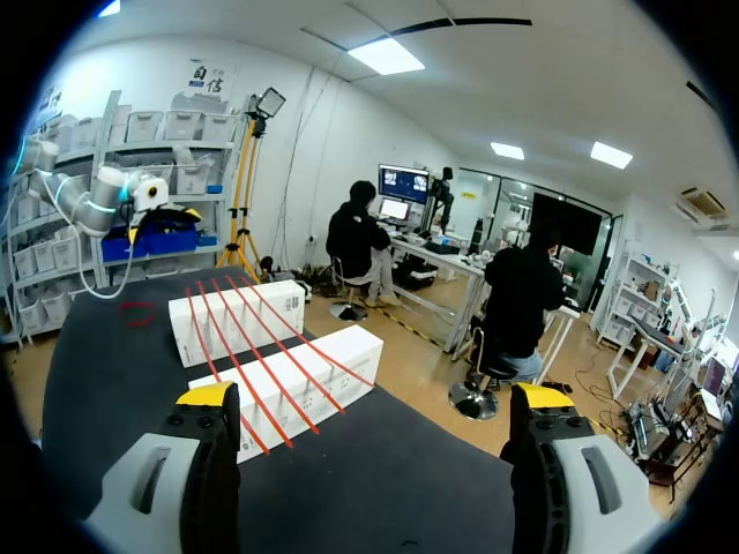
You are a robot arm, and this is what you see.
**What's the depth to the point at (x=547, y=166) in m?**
~3.46m

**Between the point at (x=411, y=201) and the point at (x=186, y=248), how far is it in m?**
~2.16m

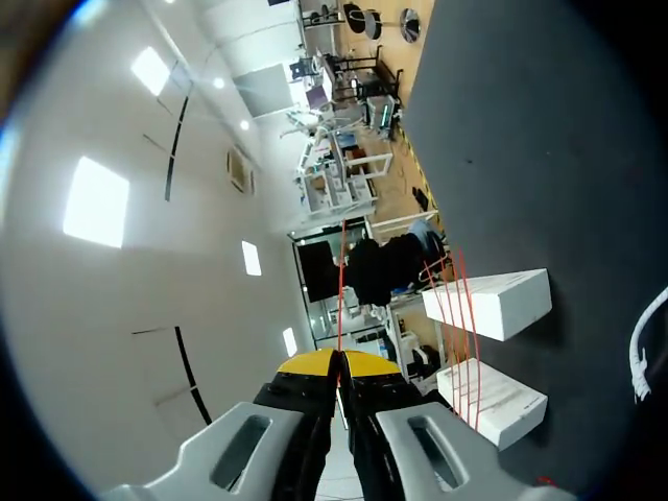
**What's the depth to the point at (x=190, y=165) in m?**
~2.18m

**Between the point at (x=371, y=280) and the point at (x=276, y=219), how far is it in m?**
~3.95m

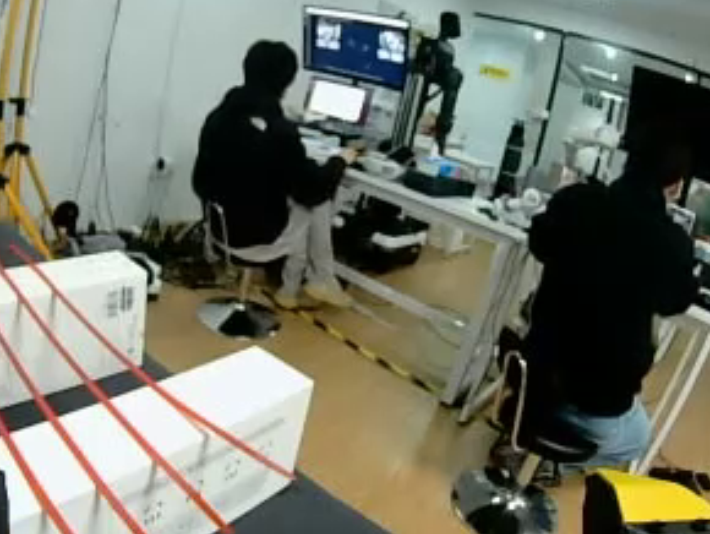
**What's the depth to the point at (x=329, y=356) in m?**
~2.18m

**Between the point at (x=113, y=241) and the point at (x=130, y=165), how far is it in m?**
~0.91m

